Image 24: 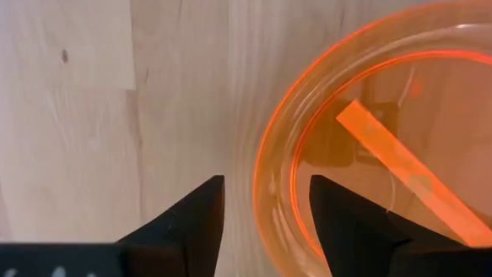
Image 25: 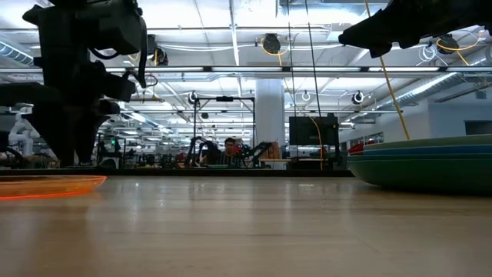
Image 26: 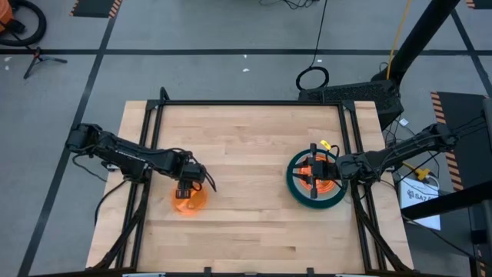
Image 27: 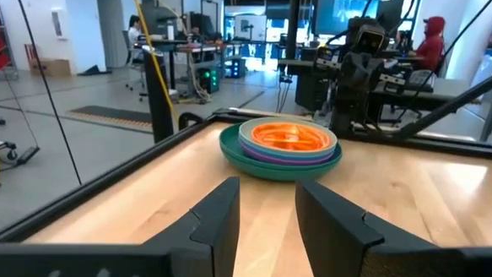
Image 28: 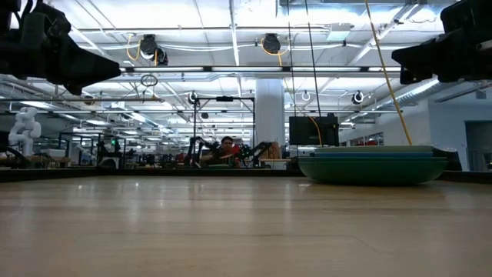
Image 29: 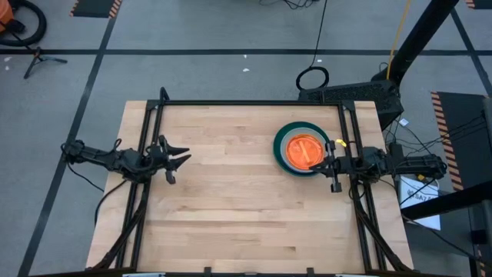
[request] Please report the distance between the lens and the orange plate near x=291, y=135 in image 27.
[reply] Seen from the camera, the orange plate near x=291, y=135 in image 27 lies at a depth of 59 cm.
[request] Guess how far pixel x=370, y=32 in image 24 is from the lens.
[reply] Pixel x=370, y=32 in image 24 sits 12 cm from the camera.
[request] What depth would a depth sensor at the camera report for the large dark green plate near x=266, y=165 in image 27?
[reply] The large dark green plate near x=266, y=165 in image 27 lies at roughly 48 cm from the camera.
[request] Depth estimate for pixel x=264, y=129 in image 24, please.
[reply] Pixel x=264, y=129 in image 24 appears at a camera distance of 13 cm.
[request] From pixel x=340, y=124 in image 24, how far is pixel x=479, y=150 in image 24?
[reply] The direct distance between pixel x=340, y=124 in image 24 and pixel x=479, y=150 in image 24 works out to 6 cm.
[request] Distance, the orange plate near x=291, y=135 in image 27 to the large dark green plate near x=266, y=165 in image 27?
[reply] The distance separating the orange plate near x=291, y=135 in image 27 and the large dark green plate near x=266, y=165 in image 27 is roughly 14 cm.
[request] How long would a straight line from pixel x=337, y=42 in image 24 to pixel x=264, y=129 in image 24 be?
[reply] Measured in 3D, the distance from pixel x=337, y=42 in image 24 to pixel x=264, y=129 in image 24 is 5 cm.
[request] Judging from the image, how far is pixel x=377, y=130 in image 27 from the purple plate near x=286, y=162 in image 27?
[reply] The actual distance between pixel x=377, y=130 in image 27 and the purple plate near x=286, y=162 in image 27 is close to 37 cm.
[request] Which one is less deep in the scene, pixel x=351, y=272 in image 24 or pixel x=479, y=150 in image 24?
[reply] Between pixel x=351, y=272 in image 24 and pixel x=479, y=150 in image 24, the one closer to the camera is pixel x=351, y=272 in image 24.
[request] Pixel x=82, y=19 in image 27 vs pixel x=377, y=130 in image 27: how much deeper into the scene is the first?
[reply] Compared with pixel x=377, y=130 in image 27, pixel x=82, y=19 in image 27 is farther from the lens by 545 cm.
